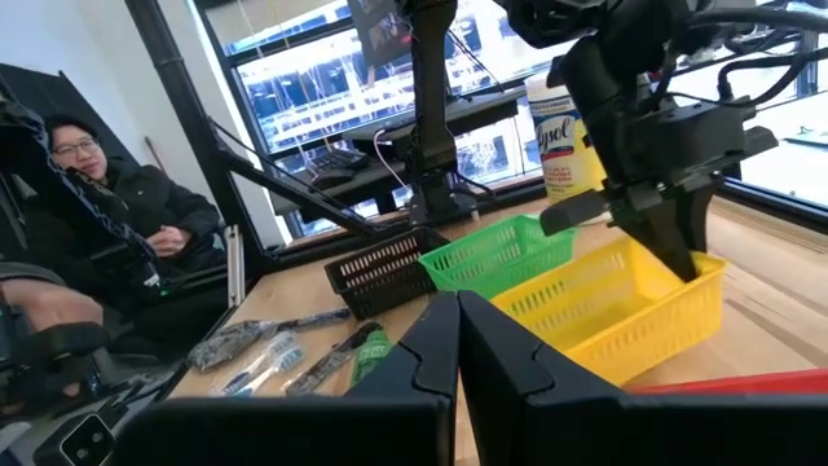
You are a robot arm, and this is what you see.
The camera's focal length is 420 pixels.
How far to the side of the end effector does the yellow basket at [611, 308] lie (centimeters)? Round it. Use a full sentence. Measured sideways from the fingers, the position of the yellow basket at [611, 308] is 16 centimeters to the right.
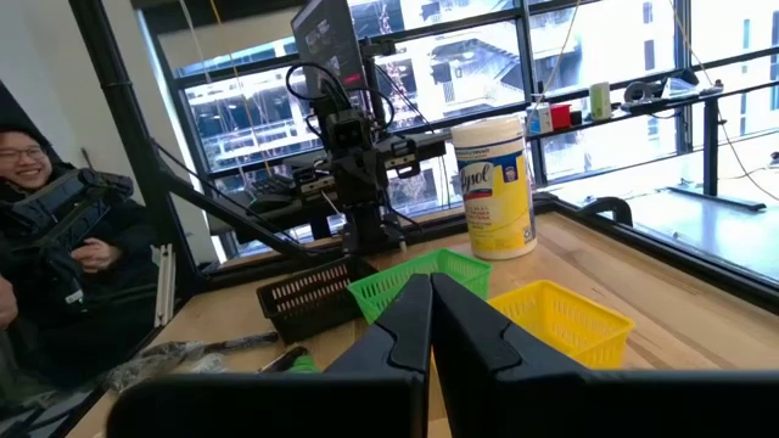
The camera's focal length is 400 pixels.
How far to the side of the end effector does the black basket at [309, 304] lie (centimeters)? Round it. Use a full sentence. Measured sideways from the fingers, the position of the black basket at [309, 304] is 13 centimeters to the left.
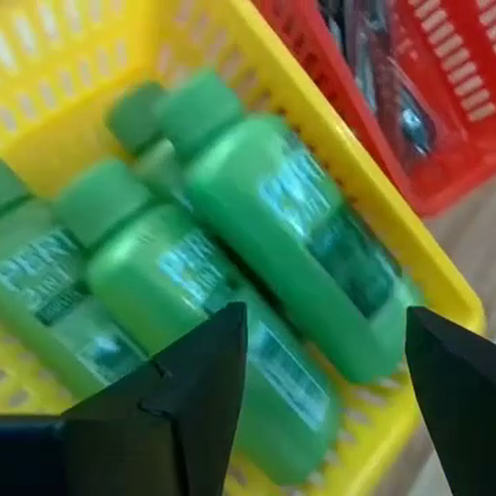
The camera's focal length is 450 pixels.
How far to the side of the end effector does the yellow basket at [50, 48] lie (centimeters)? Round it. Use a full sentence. Measured sideways from the fingers, the position of the yellow basket at [50, 48] is 9 centimeters to the left.
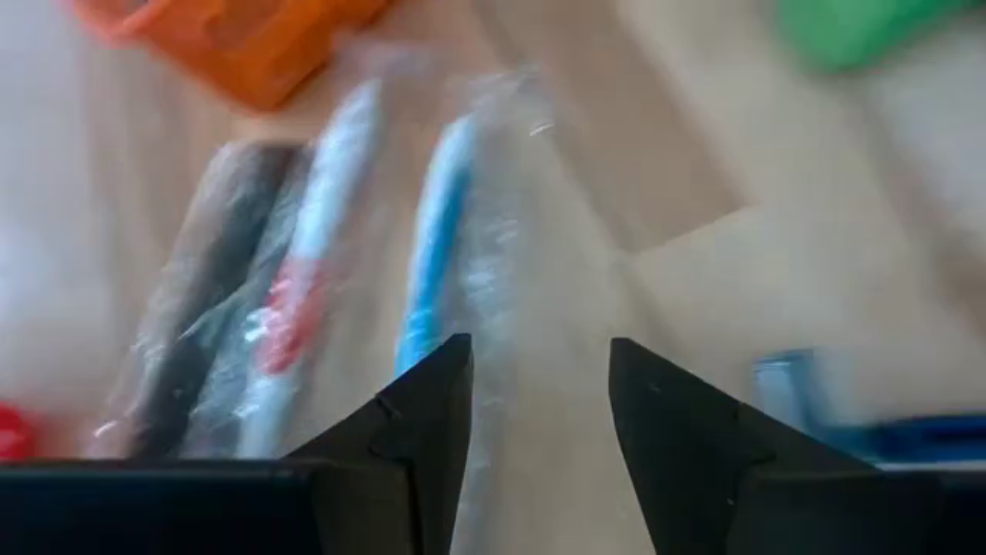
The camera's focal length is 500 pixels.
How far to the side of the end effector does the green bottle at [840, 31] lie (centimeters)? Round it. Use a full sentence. Measured sideways from the fingers, the position of the green bottle at [840, 31] is 8 centimeters to the right.
